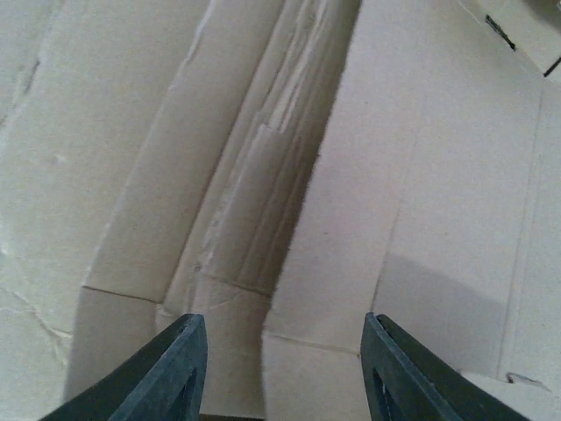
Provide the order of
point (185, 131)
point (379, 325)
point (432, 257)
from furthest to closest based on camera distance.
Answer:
point (432, 257), point (185, 131), point (379, 325)

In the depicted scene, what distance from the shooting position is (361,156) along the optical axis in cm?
13.3

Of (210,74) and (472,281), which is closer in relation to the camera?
(210,74)

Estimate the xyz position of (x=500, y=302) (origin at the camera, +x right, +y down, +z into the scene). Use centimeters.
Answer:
(10.7, 4.4, 16.3)

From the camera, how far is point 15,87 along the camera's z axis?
0.442 feet

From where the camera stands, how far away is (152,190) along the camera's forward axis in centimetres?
11.6

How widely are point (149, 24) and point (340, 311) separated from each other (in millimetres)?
144

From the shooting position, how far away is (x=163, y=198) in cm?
11.7

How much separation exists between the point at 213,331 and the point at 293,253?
4.0cm

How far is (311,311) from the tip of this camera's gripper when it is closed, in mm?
21

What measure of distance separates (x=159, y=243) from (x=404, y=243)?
9.5 cm

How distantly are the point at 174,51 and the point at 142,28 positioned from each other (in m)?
0.016

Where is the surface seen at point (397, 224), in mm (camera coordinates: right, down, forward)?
(49, 6, 140)

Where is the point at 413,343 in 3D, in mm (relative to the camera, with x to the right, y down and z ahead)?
(30, 29, 75)

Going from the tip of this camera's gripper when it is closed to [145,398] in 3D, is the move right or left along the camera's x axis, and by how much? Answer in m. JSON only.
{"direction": "left", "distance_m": 0.023}

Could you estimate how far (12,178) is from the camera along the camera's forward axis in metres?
0.128

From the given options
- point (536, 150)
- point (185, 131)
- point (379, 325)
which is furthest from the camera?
point (536, 150)

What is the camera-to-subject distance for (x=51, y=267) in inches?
5.11

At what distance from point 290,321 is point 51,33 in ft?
0.480

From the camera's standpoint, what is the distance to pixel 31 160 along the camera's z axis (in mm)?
130

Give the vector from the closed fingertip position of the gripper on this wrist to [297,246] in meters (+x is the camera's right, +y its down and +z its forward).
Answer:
(0.005, -0.023, 0.020)

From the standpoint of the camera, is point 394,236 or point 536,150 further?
point 536,150

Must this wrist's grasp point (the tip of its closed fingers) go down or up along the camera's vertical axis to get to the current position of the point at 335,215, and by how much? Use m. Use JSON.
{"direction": "up", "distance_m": 0.033}

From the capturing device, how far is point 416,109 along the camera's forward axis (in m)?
0.152

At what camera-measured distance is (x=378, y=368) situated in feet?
0.258

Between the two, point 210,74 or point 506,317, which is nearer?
point 210,74

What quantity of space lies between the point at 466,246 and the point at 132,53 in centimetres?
17.2
